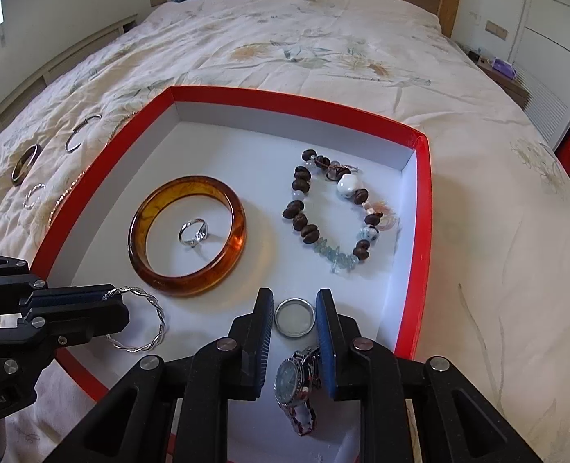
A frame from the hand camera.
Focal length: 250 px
What's the camera's distance to the point at (x=253, y=270)?
[A] 31mm [B] 135mm [C] 83mm [D] 51mm
Answer: B
Any idea how far the point at (x=368, y=306) is from the point at (x=360, y=85)?
[A] 234mm [B] 97mm [C] 363mm [D] 150mm
Answer: A
Depth to the point at (x=376, y=254), please.
[A] 134mm [B] 212mm
Answer: A
When you look at this photo, can you tell me which of the two, the point at (x=368, y=306) or the point at (x=389, y=358), is positioned farther away from the camera that took it?
[A] the point at (x=368, y=306) [B] the point at (x=389, y=358)
Answer: A
Checking: how far is the point at (x=117, y=398) from my camera right now?
[A] 25mm [B] 48mm
Answer: B
Please report the distance between the lens and the point at (x=360, y=85).
[A] 126mm [B] 236mm
Answer: B
how far is the point at (x=389, y=358) from the point at (x=117, y=398) in real life
[A] 85mm [B] 55mm
Answer: A
What's the distance to the point at (x=125, y=287) from the camera position?
[A] 75mm [B] 117mm
Answer: B
